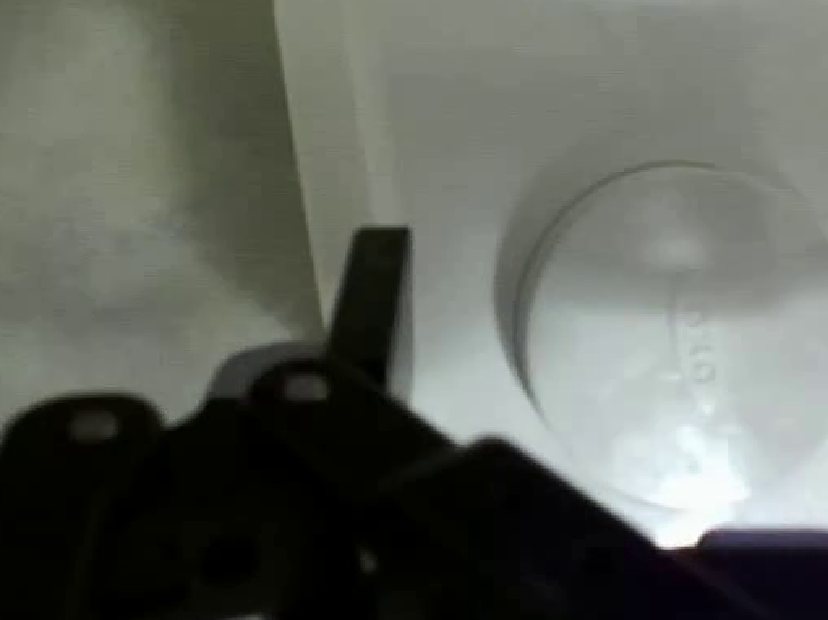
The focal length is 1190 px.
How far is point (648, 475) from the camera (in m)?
0.18
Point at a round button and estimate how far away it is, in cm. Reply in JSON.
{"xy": [689, 308], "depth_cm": 18.0}
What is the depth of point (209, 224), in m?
0.33
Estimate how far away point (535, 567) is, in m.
0.08
